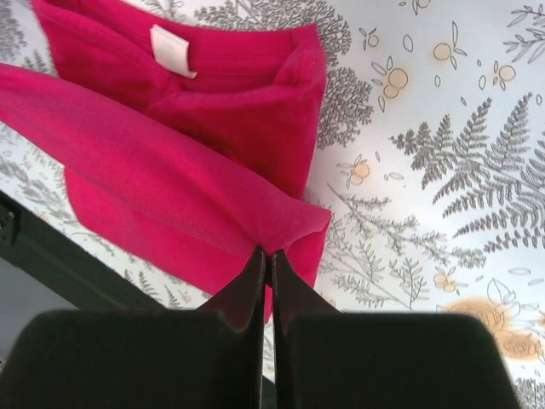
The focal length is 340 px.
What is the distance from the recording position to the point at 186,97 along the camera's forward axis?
0.21m

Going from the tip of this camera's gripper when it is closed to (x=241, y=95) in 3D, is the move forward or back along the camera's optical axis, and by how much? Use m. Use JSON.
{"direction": "forward", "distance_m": 0.045}

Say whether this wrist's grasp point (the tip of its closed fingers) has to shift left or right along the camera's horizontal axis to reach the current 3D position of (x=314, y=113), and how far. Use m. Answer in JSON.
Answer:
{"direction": "right", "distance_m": 0.025}

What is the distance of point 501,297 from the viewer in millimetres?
240

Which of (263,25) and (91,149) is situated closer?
(91,149)

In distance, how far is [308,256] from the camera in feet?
0.74

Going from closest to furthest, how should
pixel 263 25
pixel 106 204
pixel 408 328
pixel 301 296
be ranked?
1. pixel 408 328
2. pixel 301 296
3. pixel 263 25
4. pixel 106 204

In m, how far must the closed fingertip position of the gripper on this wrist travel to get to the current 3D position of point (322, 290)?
0.15

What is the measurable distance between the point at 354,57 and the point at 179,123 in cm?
11.2

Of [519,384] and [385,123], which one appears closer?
[385,123]

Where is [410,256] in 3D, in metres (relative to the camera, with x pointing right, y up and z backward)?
(0.100, -0.036, -0.244)

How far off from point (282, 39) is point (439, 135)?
106 millimetres

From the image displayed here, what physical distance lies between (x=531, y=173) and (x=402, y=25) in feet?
0.37

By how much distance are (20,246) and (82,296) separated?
0.09 meters

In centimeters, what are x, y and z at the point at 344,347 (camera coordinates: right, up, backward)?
(0.7, -1.3, -3.2)

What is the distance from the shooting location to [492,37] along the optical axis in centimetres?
16.2

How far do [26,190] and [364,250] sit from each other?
0.33m

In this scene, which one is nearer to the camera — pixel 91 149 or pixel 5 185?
pixel 91 149

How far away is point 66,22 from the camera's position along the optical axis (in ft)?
0.67

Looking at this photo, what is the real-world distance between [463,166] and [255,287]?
166 millimetres

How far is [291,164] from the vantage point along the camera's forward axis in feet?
0.69

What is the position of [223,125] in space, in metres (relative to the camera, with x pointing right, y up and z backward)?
(-0.030, 0.051, -0.205)

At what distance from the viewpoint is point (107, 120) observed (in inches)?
6.60

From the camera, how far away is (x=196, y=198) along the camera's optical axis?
14.5cm

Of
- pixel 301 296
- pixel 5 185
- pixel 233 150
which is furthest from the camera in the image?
pixel 5 185

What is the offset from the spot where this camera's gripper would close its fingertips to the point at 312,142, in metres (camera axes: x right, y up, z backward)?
(0.025, 0.059, -0.053)

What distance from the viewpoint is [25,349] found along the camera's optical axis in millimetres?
32
